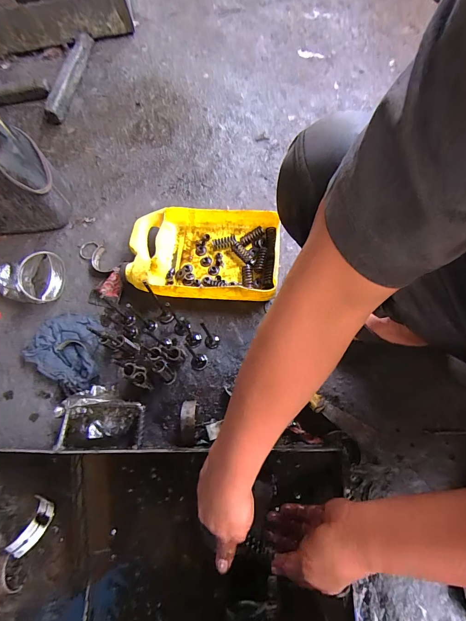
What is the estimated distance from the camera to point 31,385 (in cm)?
58.8

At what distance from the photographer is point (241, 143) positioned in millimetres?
747

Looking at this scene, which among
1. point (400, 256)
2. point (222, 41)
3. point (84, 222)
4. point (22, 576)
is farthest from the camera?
point (222, 41)

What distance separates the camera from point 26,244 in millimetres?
696

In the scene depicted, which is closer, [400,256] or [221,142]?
[400,256]

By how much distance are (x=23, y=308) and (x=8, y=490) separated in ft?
1.043

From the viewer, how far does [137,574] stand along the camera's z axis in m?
0.464

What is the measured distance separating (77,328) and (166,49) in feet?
2.689

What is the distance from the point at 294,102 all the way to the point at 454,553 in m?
0.907

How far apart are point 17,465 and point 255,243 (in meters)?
0.565

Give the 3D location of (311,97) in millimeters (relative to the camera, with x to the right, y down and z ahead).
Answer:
(205, -556, 797)

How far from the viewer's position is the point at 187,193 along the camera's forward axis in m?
0.717

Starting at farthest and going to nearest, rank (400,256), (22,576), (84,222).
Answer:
(84,222) > (22,576) > (400,256)

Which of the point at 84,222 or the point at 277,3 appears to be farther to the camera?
the point at 277,3

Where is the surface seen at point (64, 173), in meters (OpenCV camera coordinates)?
(-0.396, -0.323, 0.745)

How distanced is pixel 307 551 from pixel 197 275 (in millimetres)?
466

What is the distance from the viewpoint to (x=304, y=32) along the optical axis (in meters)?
0.915

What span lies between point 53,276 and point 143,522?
1.555 feet

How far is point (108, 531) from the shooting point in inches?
19.22

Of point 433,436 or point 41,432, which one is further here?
point 41,432

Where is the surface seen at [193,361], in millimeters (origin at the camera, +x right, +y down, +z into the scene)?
(-71, 90, 580)

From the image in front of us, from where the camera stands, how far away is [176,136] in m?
0.779

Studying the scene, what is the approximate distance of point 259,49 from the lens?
2.883ft
